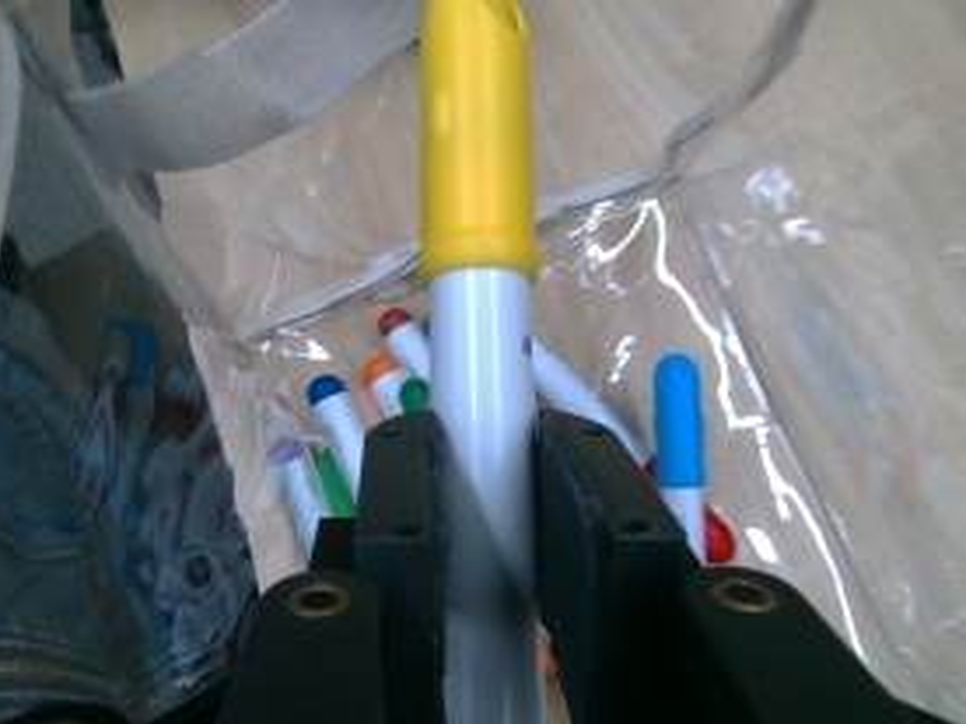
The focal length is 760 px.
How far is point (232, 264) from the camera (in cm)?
32.0
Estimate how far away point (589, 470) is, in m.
0.089
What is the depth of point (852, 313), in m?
0.307
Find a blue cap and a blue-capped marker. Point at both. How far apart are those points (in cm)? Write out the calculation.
Blue cap: at (680, 410), depth ≈ 26.6 cm
Blue-capped marker: at (330, 396), depth ≈ 29.4 cm
Difference in the image plane ≈ 12.6 cm
Depth difference = 29.4 - 26.6 = 2.8 cm
Distance = √(difference in the image plane² + depth difference²) = √(12.6² + 2.8²) = 12.9 cm
